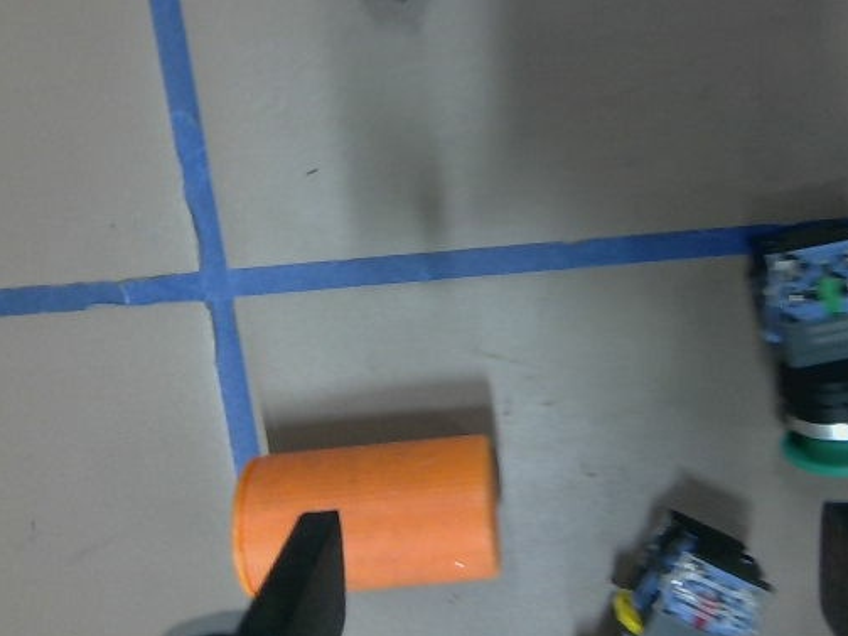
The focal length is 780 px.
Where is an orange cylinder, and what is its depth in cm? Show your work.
Position in the image: (417, 501)
Edges: (232, 530), (494, 505)
Apparent span = sqrt((494 - 232)^2 + (530 - 505)^2) = 263 px
Physical span ≈ 8.1 cm
Depth = focal length * physical span / apparent span = 780 * 8.1 / 263 = 24.0 cm
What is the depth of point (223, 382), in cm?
27.7
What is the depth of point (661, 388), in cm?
28.1
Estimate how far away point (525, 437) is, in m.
0.284
